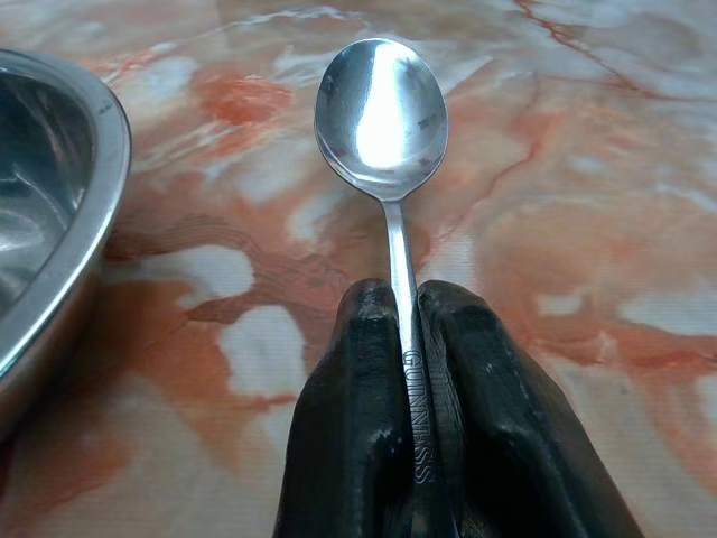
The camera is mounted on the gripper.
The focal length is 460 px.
[INFO] estimated depth of the steel spoon @ (384, 124): 14.0 centimeters
[INFO] range to the point at (320, 93): 14.1 centimeters
[INFO] camera depth of the point at (525, 281): 13.3 centimeters
[INFO] range to the point at (49, 18): 28.2 centimeters
[INFO] distance camera to the point at (664, 79): 21.6 centimeters
[INFO] the point at (520, 259)-the point at (325, 369) closer to camera: the point at (325, 369)
